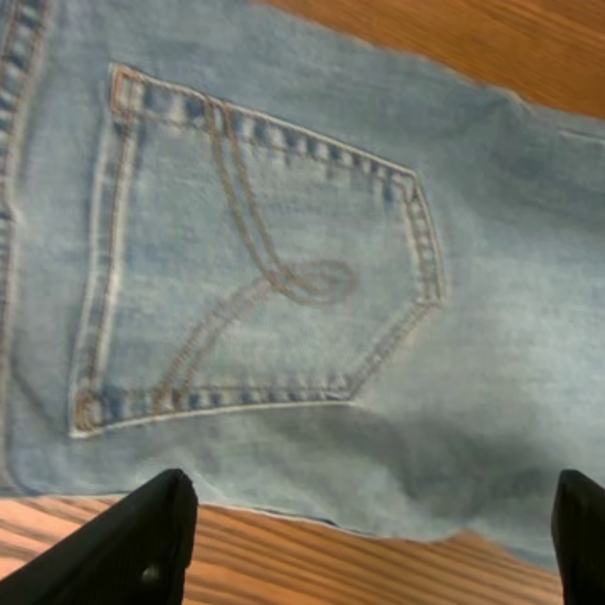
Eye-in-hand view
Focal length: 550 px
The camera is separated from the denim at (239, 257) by 9.6 inches.
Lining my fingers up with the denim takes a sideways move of 2.4 inches left.
